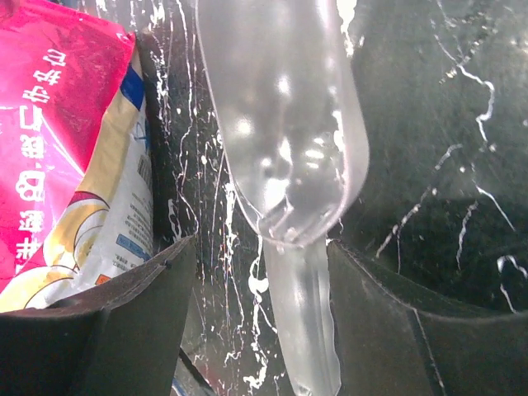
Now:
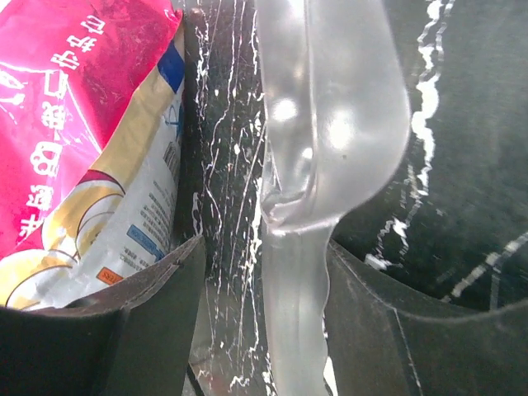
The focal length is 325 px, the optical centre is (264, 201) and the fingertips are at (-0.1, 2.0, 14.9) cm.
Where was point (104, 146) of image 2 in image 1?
[85, 169]
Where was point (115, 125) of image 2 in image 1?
[91, 149]
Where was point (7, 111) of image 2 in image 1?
out of view
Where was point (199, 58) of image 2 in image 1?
[157, 80]
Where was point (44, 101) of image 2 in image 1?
[22, 134]
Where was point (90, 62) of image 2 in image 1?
[59, 94]
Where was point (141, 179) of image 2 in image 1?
[121, 193]
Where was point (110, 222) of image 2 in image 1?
[101, 234]
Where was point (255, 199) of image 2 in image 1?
[225, 201]
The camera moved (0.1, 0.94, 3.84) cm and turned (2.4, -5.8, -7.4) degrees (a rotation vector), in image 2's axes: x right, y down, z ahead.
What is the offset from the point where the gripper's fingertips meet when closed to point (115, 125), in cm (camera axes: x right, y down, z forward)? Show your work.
Same point in image 1: (91, 149)
Lens distortion: small
With the camera's turn undone = (91, 149) rotated by (-2.4, 5.8, 7.4) degrees = (139, 146)
Parallax in x = 139 - 115 = 24 px
Pixels from centre = 139 - 264 = -125 px
Depth = (focal length · move right - pixels from centre · move ahead) / parallax = (325 · 0.1 - (-125) · 3.84) / 24 = (32.5 - (-480)) / 24 = 512.5 / 24 = 21.4 cm
Right of the camera = (x - centre x) · depth / focal length = (115 - 264) · 21.4 / 325 = -9.8 cm
Down from the camera = (y - centre y) · depth / focal length = (125 - 201) · 21.4 / 325 = -5.0 cm
Offset = (right, down, depth) - fingertips = (-9.8, -5.0, 21.4) - (-0.1, 2.0, 14.9) = (-9.7, -7.0, 6.5) cm
Would the fingertips close on that exact spot? no
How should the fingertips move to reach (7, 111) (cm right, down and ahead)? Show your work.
Same point in image 1: out of view, so can't triangulate
Depth by eye ≈ 22.1 cm
Right of the camera ≈ -17.8 cm
Down from the camera ≈ -6.2 cm
Offset = (right, down, depth) - fingertips = (-17.8, -6.2, 22.1) - (-0.1, 2.0, 14.9) = (-17.7, -8.2, 7.2) cm
Would the fingertips close on that exact spot? no
